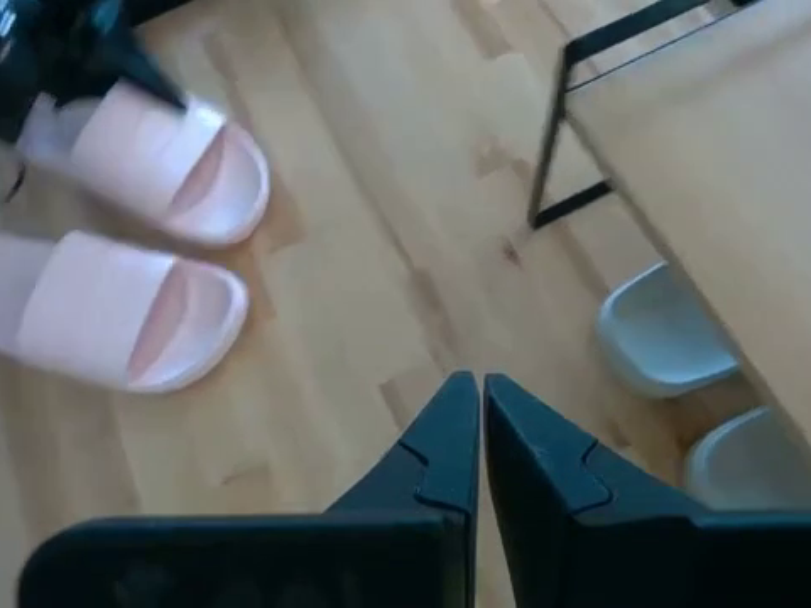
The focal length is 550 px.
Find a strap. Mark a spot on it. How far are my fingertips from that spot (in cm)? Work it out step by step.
Where the fingertips would meet: pixel (493, 396), depth ≈ 10.9 cm
Strap: pixel (102, 277), depth ≈ 36.1 cm
Ahead = object depth - fingertip depth = 36.1 - 10.9 = 25.2 cm
Right of the fingertips ≈ -23.3 cm
Down from the fingertips ≈ -3.4 cm
Distance = √(ahead² + right² + down²) = √(25.2² + (-23.3)² + (-3.4)²) = 34.5 cm
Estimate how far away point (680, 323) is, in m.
0.36
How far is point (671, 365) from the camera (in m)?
0.34
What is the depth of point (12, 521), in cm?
37.0
